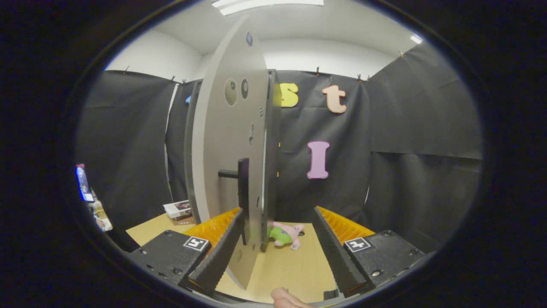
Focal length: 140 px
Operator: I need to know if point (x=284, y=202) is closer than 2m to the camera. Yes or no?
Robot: yes
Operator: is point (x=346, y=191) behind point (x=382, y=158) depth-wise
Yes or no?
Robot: yes
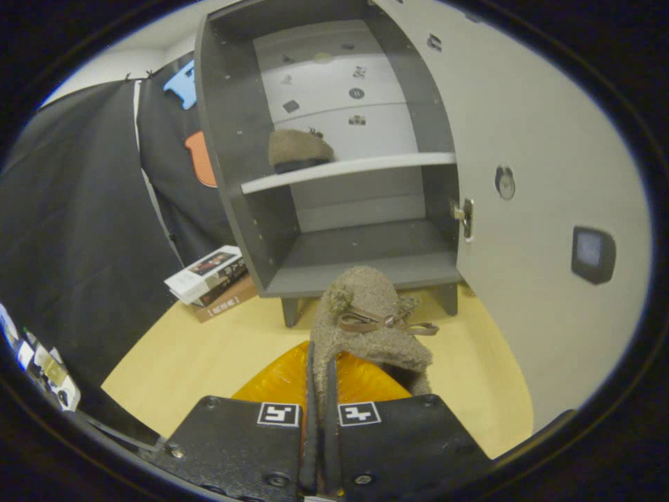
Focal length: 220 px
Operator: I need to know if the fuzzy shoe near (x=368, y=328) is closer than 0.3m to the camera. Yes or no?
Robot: yes
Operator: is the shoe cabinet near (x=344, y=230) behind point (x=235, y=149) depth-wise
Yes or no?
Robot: yes
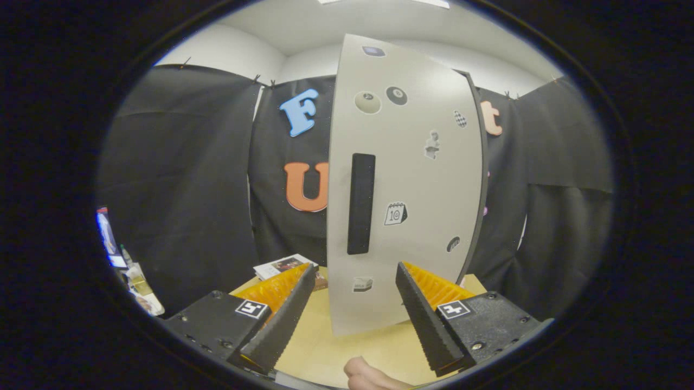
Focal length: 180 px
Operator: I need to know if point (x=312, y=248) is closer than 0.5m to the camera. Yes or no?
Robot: no
